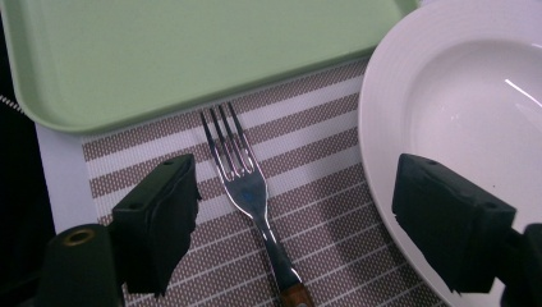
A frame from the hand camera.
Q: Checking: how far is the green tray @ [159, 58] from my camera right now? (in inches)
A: It's 7.1 in away.
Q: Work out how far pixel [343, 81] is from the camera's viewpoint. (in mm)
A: Close to 194 mm.
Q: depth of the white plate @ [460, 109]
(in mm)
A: Around 190 mm.
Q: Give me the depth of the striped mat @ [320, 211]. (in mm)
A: That's 163 mm.
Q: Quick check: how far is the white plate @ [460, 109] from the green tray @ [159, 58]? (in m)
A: They're about 0.207 m apart.
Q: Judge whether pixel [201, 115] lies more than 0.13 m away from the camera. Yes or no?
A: yes
